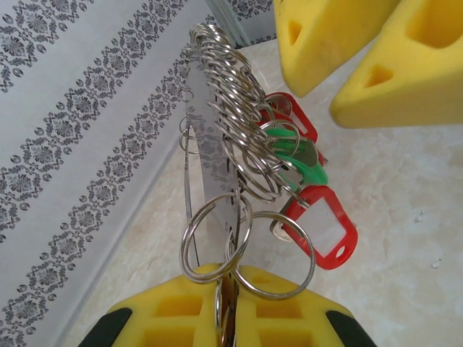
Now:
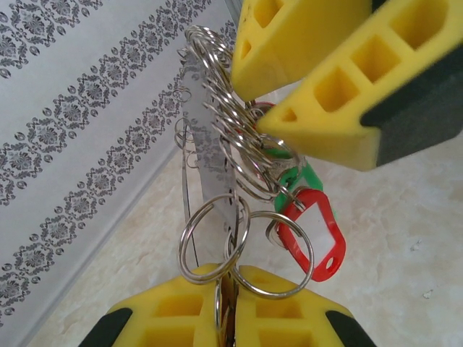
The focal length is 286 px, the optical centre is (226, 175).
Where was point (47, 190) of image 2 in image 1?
[50, 208]
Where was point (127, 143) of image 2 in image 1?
[123, 151]
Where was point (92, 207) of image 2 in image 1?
[98, 219]
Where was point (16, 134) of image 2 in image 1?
[11, 157]
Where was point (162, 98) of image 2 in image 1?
[152, 102]
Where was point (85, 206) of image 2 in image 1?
[90, 219]
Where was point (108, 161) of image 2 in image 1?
[107, 172]
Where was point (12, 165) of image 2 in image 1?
[12, 189]
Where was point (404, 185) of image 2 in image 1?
[401, 157]
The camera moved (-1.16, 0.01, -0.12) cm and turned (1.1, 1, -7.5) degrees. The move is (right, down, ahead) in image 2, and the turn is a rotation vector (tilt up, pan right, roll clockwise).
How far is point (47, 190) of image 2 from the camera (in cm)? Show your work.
In image 1: (50, 208)
Lens distortion: small
Corrected for the turn = (50, 208) rotated by (-1.1, -1, 7.5) degrees = (40, 190)
Shift in x = 40 - 47 = -7 px, too small to triangulate
Depth by eye: about 51.0 cm
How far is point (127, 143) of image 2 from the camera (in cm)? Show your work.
In image 1: (123, 151)
Lens distortion: small
Corrected for the turn = (123, 151) rotated by (-1.1, -1, 7.5) degrees = (121, 143)
Shift in x = 121 - 127 = -6 px, too small to triangulate
Depth by eye: about 61.2 cm
